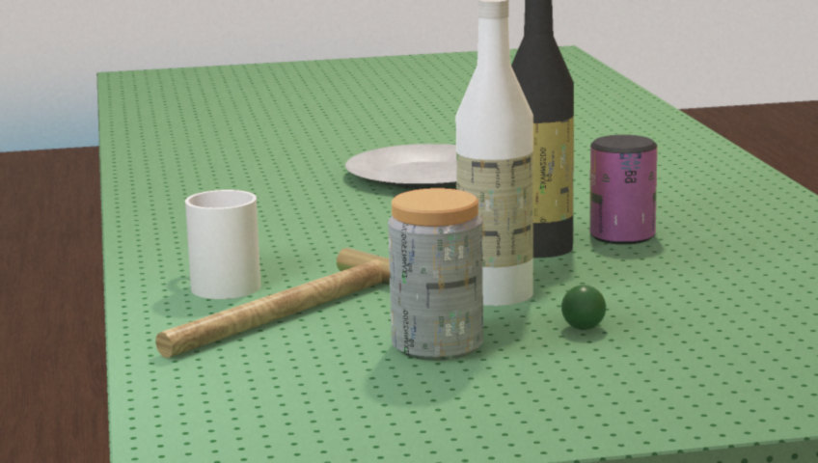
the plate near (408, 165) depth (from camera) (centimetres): 221
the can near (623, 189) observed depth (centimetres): 184
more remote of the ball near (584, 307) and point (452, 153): point (452, 153)
